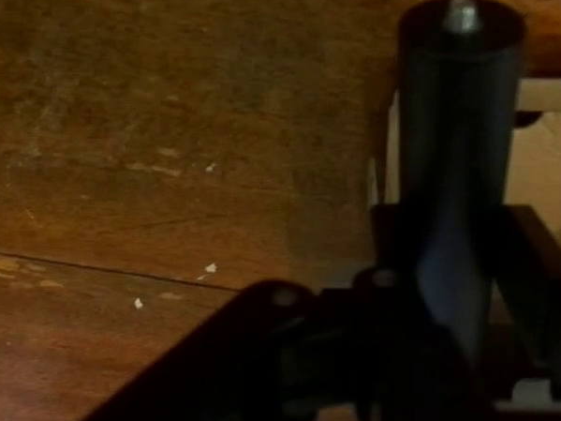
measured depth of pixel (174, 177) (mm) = 263
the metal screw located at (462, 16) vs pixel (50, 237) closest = metal screw located at (462, 16)
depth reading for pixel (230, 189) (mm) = 264
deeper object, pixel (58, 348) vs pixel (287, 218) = pixel (58, 348)
